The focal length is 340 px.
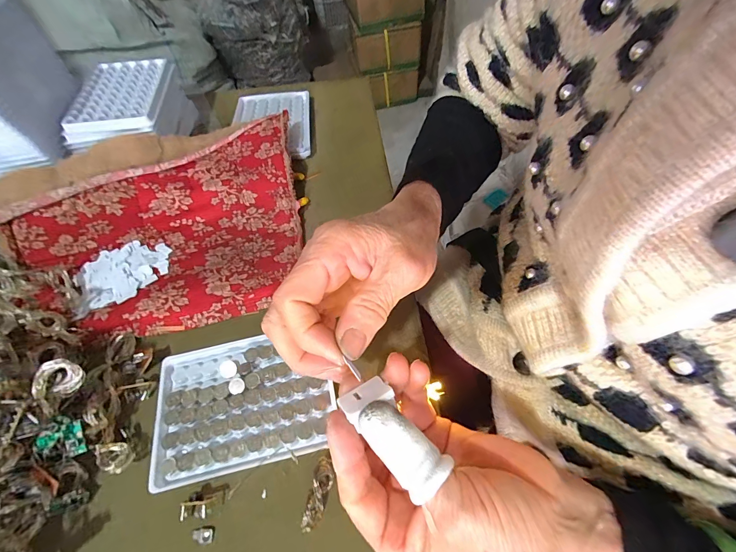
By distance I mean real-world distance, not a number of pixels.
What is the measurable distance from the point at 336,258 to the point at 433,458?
0.105 m

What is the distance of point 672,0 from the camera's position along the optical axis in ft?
0.466

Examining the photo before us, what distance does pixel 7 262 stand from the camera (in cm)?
31.2

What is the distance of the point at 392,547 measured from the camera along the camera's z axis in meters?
0.162

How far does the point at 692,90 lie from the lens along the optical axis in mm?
107

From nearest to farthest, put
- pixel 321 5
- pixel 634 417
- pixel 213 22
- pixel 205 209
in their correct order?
pixel 634 417
pixel 205 209
pixel 213 22
pixel 321 5

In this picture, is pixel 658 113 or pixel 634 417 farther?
pixel 634 417

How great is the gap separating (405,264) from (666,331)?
114 millimetres

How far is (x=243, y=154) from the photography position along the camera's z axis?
1.190 feet

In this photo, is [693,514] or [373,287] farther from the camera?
[693,514]

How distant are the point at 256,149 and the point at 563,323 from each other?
0.327 m

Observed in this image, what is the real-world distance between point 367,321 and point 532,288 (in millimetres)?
117

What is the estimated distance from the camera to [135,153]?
13.77 inches

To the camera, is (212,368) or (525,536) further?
(212,368)

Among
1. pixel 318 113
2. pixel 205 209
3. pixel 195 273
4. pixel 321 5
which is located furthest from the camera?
pixel 321 5

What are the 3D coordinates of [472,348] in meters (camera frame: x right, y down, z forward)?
(0.097, 0.067, 0.313)

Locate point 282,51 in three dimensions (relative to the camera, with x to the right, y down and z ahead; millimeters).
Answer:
(-357, -942, 1426)

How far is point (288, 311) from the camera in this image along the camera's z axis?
0.167 m

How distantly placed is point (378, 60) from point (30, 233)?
1595 millimetres

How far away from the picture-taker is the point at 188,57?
1276 millimetres

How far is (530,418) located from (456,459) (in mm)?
107

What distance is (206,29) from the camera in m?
1.377

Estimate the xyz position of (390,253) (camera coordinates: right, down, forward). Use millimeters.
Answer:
(12, -12, 181)
